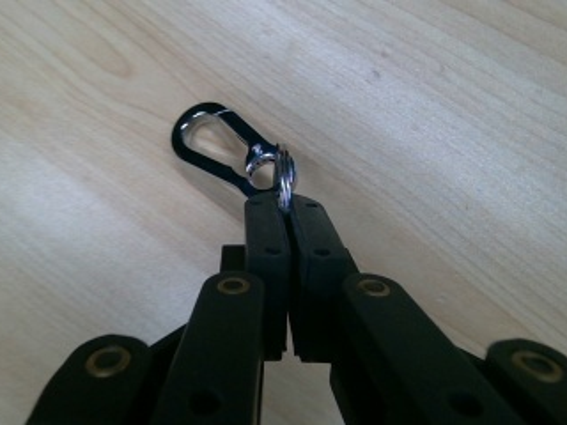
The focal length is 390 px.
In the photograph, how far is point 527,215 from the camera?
137mm

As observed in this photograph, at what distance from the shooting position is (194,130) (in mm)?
134

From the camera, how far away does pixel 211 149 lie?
0.439 feet

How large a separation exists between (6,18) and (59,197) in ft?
0.23

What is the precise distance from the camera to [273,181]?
119 millimetres

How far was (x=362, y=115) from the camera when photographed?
0.14 metres

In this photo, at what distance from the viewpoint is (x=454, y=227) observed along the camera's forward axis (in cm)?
13.6

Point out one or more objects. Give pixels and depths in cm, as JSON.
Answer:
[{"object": "black carabiner", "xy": [217, 149], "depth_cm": 13.4}]

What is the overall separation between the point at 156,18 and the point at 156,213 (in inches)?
2.76

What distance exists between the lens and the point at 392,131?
13.6 centimetres

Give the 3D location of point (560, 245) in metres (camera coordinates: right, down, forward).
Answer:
(0.092, 0.011, 0.137)

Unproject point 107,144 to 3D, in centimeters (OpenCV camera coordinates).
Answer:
(-6.3, -2.5, 13.3)

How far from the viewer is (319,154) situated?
0.443ft
